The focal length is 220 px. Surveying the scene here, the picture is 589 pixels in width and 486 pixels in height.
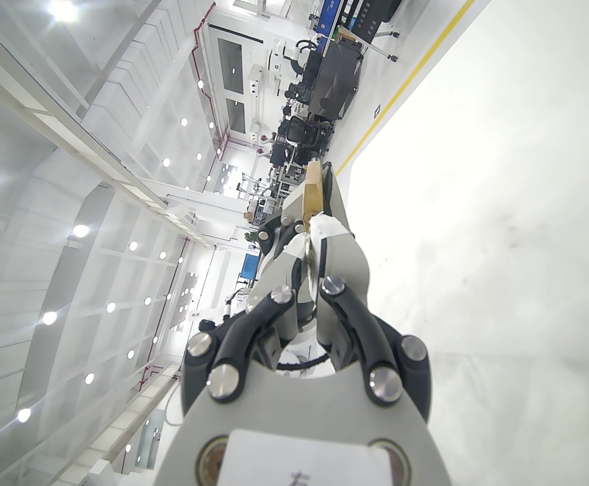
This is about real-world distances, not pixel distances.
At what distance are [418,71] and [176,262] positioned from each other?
252.67 inches

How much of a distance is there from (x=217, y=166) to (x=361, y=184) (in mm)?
6288

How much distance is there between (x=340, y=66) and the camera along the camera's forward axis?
3.29 m

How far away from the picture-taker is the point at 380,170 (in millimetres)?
515

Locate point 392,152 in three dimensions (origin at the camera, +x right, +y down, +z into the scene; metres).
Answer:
(0.209, -0.164, 0.479)

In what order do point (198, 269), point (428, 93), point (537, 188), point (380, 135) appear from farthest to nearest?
point (198, 269) → point (380, 135) → point (428, 93) → point (537, 188)

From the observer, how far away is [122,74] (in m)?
2.89

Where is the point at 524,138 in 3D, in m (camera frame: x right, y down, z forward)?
(0.235, -0.091, 0.213)

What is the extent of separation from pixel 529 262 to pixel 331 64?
3.96 meters

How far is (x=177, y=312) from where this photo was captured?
225.52 inches

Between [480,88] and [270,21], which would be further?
[270,21]

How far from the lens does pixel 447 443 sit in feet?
0.70

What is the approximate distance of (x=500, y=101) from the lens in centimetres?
24.8

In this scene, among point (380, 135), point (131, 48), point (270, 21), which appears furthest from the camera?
point (270, 21)

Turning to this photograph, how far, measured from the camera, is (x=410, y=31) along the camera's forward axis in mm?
1965

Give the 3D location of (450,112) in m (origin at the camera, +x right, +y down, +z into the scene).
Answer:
(0.237, -0.177, 0.330)

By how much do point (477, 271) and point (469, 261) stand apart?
0.01m

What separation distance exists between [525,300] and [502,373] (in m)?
0.07

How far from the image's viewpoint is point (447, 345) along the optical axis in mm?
248

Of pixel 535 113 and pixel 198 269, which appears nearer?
pixel 535 113

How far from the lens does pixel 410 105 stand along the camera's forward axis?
44.8 centimetres

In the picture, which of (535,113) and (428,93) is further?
(428,93)

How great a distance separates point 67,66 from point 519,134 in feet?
13.56
